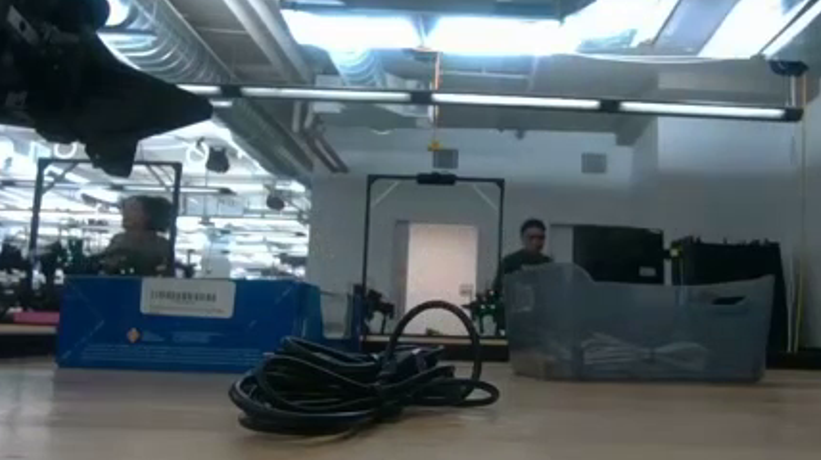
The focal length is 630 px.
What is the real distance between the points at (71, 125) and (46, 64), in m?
0.055
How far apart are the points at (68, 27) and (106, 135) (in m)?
0.077
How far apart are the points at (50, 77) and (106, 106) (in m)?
0.031
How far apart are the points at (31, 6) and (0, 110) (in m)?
0.067
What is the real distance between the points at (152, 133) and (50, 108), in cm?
6.3
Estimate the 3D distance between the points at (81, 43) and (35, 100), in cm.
4.7
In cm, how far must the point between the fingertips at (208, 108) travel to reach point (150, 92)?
3.4
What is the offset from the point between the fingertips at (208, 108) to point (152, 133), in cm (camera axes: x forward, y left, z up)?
0.1, 3.8, -1.6
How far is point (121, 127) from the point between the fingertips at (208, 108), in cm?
5.6
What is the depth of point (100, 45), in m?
0.389
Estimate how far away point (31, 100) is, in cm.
38.1
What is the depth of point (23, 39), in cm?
34.1
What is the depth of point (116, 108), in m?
0.390
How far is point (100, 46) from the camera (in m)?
0.389
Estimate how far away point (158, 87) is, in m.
0.403
